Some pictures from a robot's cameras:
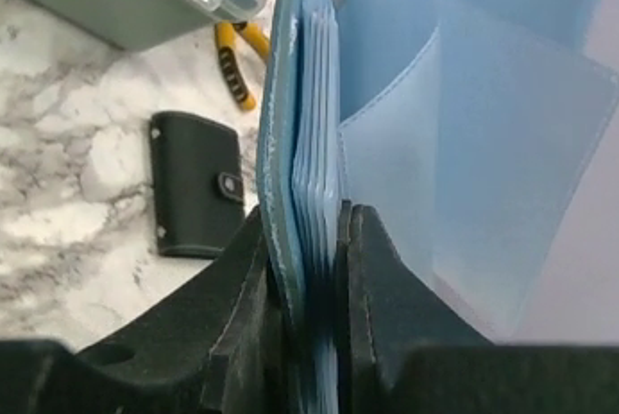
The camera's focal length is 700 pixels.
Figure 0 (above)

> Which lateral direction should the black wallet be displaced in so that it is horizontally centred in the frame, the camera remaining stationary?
Right
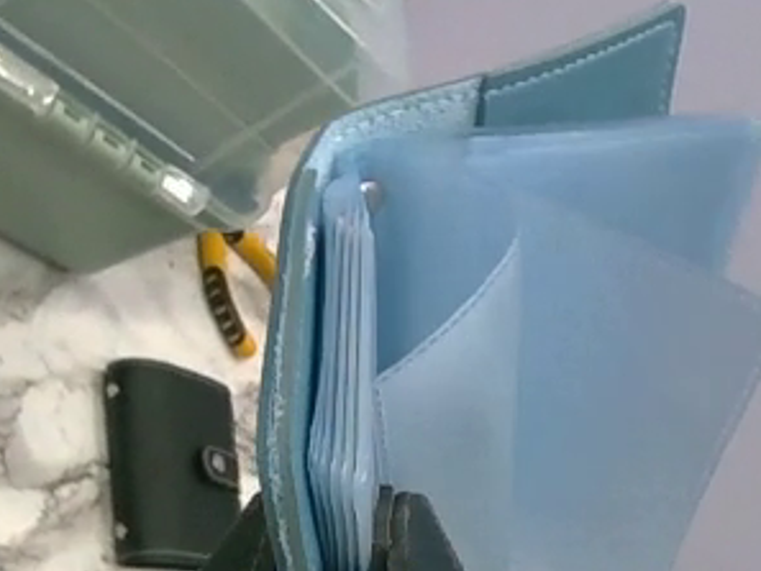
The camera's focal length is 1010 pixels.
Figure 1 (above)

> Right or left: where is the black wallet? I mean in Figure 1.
Left
